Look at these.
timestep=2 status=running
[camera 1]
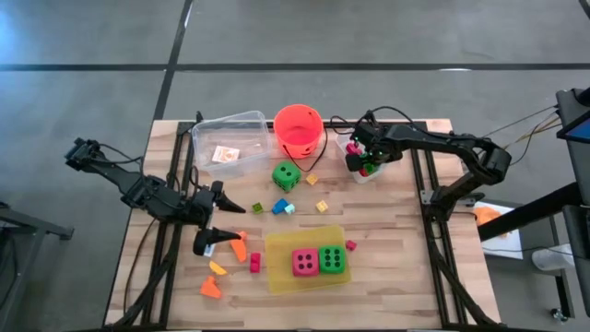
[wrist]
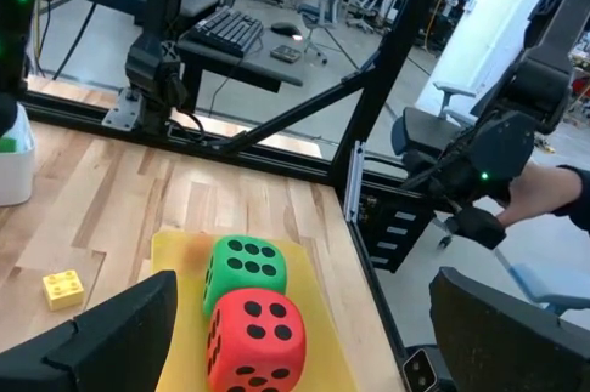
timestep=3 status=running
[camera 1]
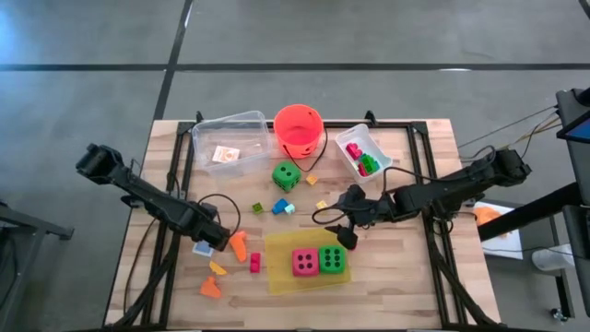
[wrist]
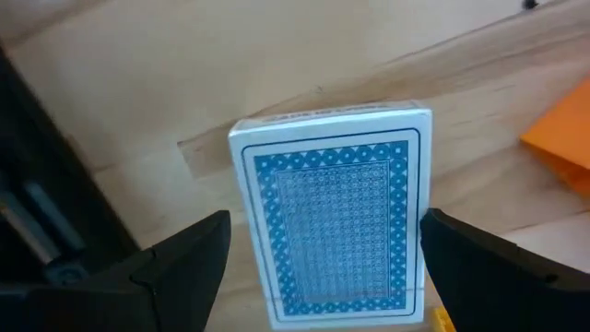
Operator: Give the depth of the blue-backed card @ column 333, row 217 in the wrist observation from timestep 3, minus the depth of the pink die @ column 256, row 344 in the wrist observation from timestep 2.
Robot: -23.4 cm
